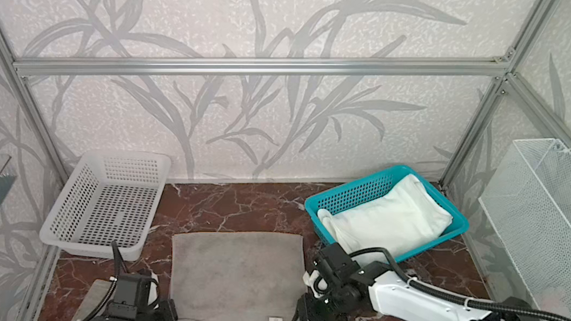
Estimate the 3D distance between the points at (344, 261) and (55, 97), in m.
0.85
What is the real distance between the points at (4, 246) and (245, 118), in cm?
70.5
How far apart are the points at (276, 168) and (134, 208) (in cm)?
45.3
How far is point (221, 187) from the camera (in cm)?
123.9
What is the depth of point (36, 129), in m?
1.09
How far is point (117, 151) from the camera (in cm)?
119.8
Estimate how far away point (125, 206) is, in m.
1.19
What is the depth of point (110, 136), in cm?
115.9
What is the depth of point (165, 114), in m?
1.10
